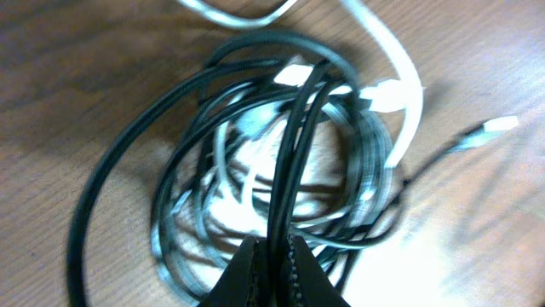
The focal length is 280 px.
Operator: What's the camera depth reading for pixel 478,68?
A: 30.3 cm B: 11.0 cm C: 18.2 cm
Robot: C: 18.2 cm
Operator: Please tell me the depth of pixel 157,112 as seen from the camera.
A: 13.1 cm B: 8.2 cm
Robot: A: 13.1 cm
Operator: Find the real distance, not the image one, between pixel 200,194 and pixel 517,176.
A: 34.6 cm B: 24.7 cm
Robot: B: 24.7 cm
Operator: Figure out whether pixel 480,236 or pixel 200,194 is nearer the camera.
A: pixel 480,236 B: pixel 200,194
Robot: B: pixel 200,194
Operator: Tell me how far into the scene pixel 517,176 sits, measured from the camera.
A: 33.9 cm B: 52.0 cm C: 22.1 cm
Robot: C: 22.1 cm
